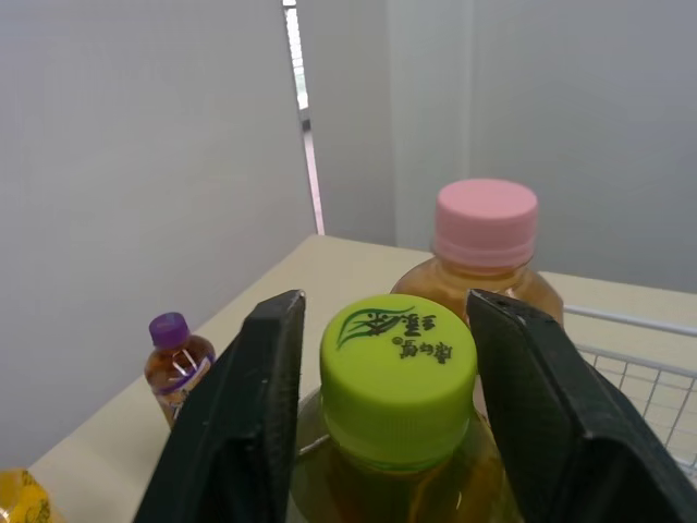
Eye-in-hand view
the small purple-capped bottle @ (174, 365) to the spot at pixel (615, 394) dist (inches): 13.2
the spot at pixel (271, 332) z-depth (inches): 2.9
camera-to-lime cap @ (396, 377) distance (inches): 2.8
